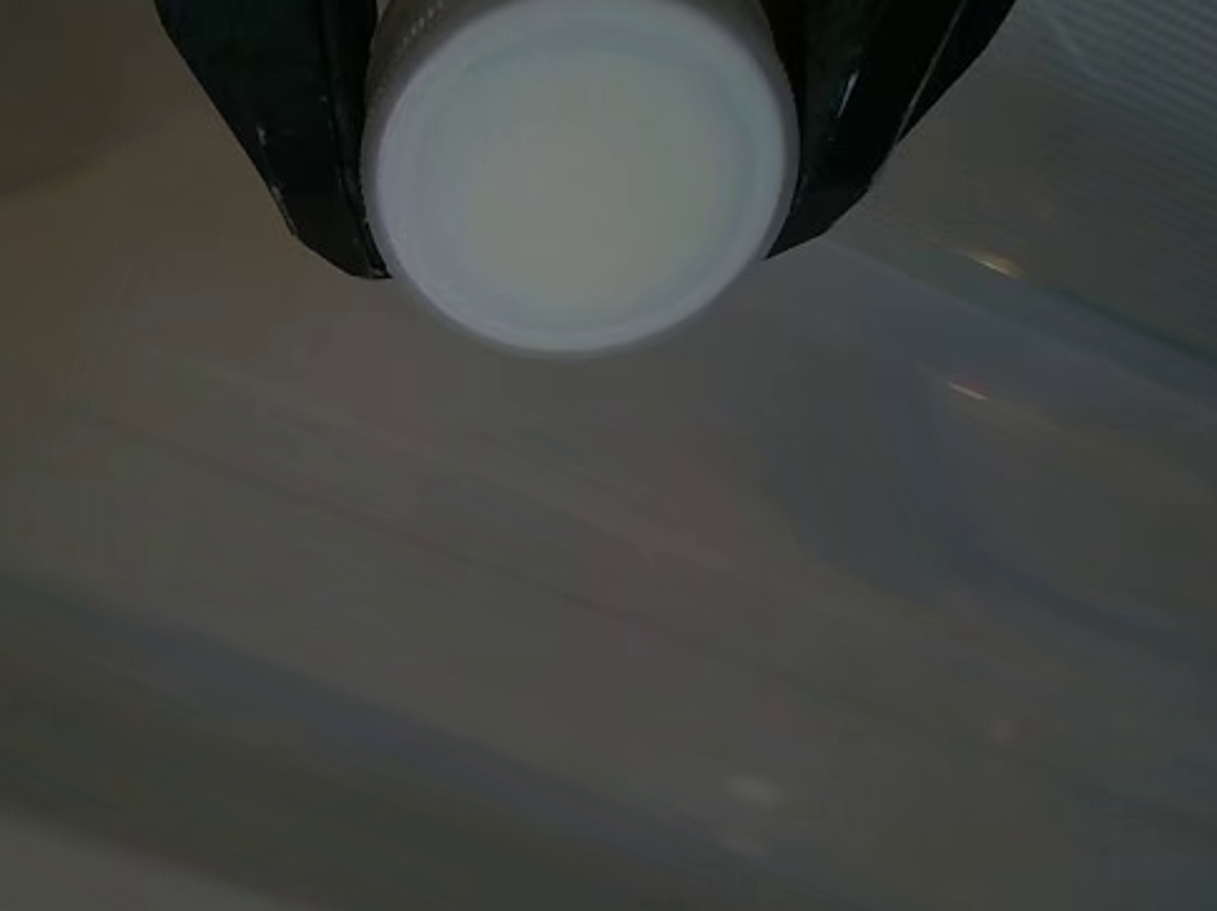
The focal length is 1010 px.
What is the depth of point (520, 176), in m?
0.078
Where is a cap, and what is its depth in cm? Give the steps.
Pixel: (573, 159)
Edge pixels: (365, 134), (796, 134)
Size in the image = 796 - 365 = 431 px
Actual size ≈ 3.3 cm
Distance = focal length × actual size / size in the image = 1010 × 3.3 / 431 = 7.7 cm
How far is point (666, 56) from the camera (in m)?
0.071
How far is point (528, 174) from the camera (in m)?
0.077
